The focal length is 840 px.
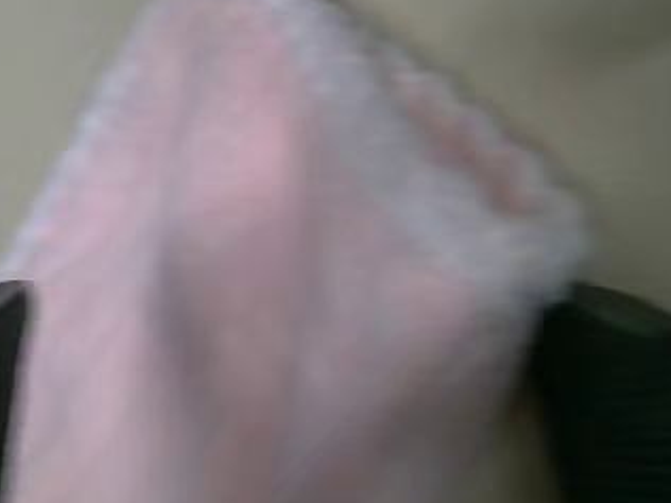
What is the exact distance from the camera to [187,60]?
15.2 centimetres

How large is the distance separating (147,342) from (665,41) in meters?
0.090

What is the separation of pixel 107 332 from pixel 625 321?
99mm

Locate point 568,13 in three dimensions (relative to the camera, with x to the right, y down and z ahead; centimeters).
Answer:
(2.9, -3.0, 11.2)

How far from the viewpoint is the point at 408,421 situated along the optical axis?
0.098 m

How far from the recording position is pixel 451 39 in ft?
0.398

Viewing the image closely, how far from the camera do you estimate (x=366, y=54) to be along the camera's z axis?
12.5cm

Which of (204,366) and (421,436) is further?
(204,366)

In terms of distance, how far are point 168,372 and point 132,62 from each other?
67 mm

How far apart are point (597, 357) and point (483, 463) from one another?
2.0 centimetres

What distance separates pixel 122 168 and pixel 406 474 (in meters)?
0.090

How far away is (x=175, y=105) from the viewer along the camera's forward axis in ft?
0.505

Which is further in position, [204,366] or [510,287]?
[204,366]

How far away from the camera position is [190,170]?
0.141 meters

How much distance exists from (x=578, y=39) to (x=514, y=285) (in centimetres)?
3.5

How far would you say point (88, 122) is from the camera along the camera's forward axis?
0.171 meters

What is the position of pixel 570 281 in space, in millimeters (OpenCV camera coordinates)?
(25, 3, 97)

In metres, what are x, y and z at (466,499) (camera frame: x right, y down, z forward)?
(0.014, 0.028, 0.097)

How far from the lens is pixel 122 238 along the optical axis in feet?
0.516

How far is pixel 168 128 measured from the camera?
15.4 centimetres

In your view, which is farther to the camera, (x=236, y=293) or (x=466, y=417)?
(x=236, y=293)
